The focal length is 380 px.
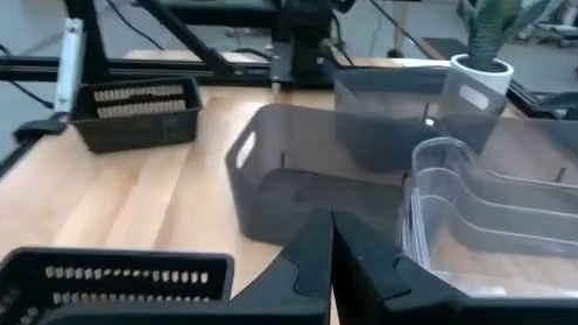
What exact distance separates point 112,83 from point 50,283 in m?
0.33

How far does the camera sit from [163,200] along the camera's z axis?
40.9 cm

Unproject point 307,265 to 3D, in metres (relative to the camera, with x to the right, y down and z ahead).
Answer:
(0.003, 0.019, 0.070)

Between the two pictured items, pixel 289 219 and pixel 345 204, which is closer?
pixel 289 219

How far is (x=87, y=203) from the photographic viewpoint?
1.319 feet

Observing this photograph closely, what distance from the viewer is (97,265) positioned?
0.27 meters

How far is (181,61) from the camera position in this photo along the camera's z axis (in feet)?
2.27

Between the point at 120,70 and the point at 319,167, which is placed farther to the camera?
the point at 120,70

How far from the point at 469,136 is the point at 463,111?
0.13 meters

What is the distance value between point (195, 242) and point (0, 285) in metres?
0.15

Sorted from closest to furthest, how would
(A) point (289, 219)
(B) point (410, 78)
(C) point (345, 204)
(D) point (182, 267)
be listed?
(D) point (182, 267), (A) point (289, 219), (C) point (345, 204), (B) point (410, 78)

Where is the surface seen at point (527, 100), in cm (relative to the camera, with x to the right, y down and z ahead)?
(39.2, -10.2, 60.5)

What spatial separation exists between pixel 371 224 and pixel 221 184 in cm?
17.2

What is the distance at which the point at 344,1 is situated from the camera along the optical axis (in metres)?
0.46

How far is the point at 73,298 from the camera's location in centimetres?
28.2

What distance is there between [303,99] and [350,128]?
203 mm

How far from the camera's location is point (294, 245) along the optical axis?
0.263ft

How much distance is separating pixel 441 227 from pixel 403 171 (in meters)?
0.09

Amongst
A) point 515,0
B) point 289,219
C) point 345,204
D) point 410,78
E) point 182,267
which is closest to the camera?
point 182,267

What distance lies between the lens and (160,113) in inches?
18.46

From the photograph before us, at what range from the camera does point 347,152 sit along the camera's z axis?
1.473 feet

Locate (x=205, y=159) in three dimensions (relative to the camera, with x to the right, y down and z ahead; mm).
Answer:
(-104, -4, 477)

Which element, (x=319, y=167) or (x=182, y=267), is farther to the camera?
(x=319, y=167)
